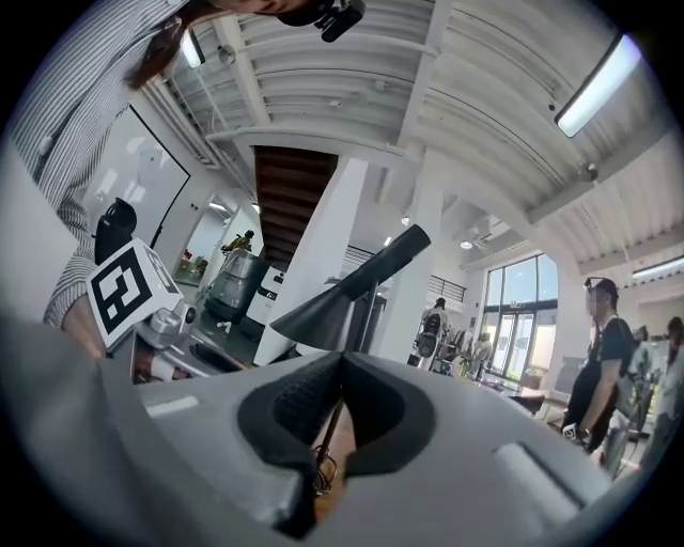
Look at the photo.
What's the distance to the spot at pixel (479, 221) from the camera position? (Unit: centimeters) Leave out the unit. 488.8
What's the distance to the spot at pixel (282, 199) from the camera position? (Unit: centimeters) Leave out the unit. 245.2
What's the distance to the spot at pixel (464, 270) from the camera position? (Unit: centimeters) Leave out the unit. 682.7
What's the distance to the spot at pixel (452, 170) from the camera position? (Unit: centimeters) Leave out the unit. 136.7
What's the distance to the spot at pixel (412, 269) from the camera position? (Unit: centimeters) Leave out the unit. 107.4
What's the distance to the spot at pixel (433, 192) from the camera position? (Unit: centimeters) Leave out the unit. 123.1
